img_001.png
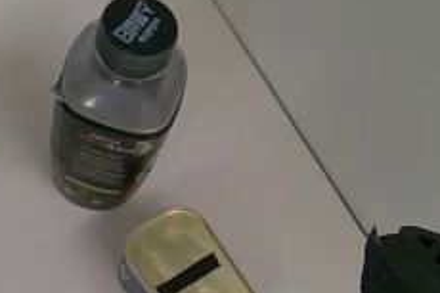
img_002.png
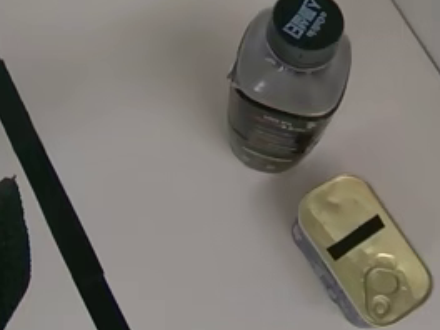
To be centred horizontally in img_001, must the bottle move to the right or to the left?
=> Right
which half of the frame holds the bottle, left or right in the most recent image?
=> Right
